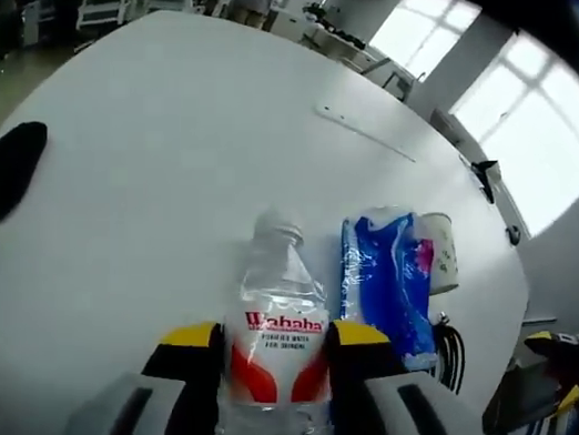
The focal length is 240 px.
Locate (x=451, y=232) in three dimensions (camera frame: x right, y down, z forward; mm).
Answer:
(191, 17, 225)

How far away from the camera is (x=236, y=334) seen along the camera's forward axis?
85 mm

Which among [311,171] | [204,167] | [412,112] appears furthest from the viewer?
[412,112]

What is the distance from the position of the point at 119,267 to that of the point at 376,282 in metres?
0.19

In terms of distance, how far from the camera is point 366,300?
0.17m

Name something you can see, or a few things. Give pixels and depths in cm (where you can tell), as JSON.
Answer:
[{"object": "thin white strip", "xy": [364, 132], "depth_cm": 41.8}, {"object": "paper cup", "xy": [443, 252], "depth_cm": 20.9}, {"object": "white table", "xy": [170, 143], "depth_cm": 19.2}, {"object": "clear Wahaha water bottle", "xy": [275, 289]}, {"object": "blue packet", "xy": [386, 289], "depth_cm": 17.1}]

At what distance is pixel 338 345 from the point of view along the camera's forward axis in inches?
3.16

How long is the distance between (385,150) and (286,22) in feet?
9.43

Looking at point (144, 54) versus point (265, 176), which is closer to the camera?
point (265, 176)

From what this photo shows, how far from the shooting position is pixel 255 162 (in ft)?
0.75

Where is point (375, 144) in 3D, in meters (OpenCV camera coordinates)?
(0.165, -0.138, 0.410)

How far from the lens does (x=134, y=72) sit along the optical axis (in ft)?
0.74

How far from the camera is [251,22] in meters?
1.90

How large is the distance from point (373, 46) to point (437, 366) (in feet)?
15.95

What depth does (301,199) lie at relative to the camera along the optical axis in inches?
9.00

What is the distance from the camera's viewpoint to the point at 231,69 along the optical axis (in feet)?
1.09

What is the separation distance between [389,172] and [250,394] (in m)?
0.38

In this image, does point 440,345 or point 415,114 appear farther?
point 415,114
